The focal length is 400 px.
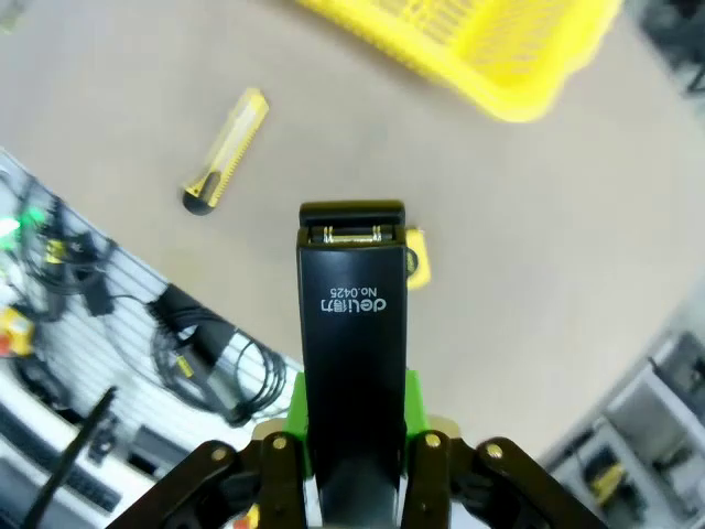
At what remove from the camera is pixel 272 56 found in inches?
14.19

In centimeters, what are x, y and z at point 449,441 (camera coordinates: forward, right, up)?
(10.2, 2.7, -4.6)

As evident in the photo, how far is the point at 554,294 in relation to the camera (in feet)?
1.489

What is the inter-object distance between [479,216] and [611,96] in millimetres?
226

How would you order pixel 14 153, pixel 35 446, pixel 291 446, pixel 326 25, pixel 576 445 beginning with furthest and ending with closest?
pixel 576 445
pixel 35 446
pixel 14 153
pixel 326 25
pixel 291 446

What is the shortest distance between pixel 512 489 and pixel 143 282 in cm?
64.5

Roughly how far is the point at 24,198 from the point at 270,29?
0.533 m

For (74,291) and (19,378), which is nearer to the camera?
(74,291)

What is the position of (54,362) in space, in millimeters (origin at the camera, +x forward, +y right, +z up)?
(659, -622, -183)

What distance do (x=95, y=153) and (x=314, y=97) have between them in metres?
0.267

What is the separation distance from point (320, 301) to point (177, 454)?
80.7 centimetres

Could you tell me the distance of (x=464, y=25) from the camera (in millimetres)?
344

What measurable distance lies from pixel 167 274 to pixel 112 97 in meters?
0.222

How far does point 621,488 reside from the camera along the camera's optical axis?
5.129 feet

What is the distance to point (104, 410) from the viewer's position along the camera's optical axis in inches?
21.30

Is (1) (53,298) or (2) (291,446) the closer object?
(2) (291,446)

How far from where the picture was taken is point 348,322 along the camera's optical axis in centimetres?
9.4

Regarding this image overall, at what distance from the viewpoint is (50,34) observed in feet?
1.081

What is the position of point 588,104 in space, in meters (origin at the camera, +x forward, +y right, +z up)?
(0.371, 0.269, 0.193)

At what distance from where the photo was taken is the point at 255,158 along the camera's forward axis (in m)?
0.397

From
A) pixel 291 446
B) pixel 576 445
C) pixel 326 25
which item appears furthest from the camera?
pixel 576 445

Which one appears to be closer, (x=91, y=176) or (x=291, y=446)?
(x=291, y=446)

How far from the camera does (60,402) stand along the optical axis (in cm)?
66.5
